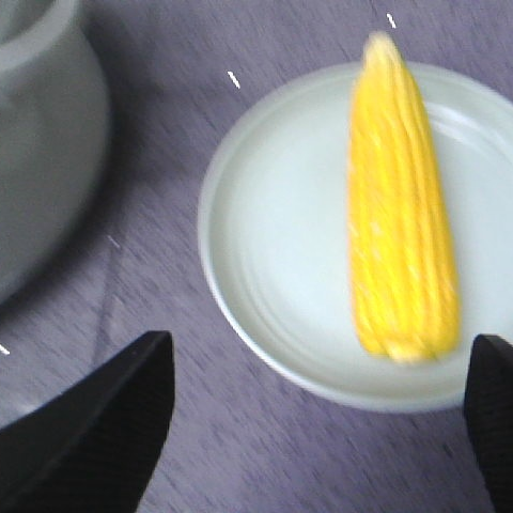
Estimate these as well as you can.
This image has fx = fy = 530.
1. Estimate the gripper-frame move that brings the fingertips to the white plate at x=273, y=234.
left by 1.1 in, then down by 1.3 in, then forward by 6.9 in
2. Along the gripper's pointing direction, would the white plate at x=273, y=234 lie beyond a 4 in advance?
yes
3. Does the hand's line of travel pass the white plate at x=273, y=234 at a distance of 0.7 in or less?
no
